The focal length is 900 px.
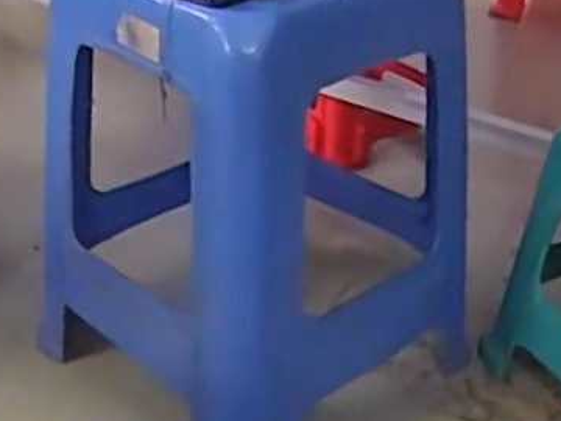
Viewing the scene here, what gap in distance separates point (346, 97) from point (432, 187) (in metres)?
0.397

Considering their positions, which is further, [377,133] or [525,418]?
[377,133]

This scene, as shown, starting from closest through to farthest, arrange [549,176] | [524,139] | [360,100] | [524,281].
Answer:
[549,176] < [524,281] < [524,139] < [360,100]

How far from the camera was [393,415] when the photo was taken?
92.4 cm

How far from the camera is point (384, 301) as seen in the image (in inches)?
30.45

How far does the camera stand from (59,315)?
3.142 feet

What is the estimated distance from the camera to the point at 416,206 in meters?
0.947

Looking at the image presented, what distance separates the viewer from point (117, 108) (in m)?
1.707

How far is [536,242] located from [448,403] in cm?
18.8

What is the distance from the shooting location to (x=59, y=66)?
2.721ft

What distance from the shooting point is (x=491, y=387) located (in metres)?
0.952

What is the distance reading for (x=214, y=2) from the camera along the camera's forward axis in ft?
2.159

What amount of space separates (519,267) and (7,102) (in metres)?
1.624

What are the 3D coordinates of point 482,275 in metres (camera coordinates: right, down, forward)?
(0.280, 0.090, 1.264)

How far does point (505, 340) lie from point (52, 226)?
18.92 inches

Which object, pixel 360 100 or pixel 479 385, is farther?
pixel 360 100

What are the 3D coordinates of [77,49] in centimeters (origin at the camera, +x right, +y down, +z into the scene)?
(-18.6, -14.7, 81.3)

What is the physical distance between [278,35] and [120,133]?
1.078 metres

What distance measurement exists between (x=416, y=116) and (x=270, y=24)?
56.0 cm

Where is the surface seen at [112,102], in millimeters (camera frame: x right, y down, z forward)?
(-320, -207, 1705)

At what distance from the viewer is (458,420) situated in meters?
0.907

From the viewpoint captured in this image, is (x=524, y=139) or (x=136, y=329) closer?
(x=136, y=329)

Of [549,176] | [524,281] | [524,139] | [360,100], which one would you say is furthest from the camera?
[360,100]
